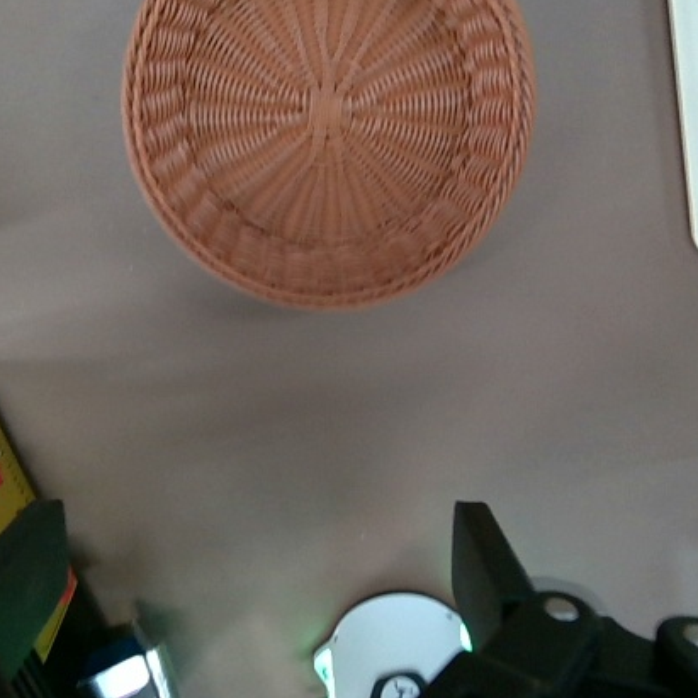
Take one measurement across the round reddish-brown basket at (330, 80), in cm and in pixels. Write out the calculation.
True size ≈ 28.8 cm
Edges: (123, 96), (534, 96)
Size in the image = 534 - 123 = 411 px
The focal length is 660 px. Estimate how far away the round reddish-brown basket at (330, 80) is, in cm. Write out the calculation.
Depth = focal length * true size / size in the image = 660 * 28.8 / 411 = 46.2 cm
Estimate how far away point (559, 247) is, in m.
0.563
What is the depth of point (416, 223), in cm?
53.2
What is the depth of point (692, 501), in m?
0.662
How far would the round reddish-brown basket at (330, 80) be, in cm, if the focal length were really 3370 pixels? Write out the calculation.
Depth = focal length * true size / size in the image = 3370 * 28.8 / 411 = 236.1 cm
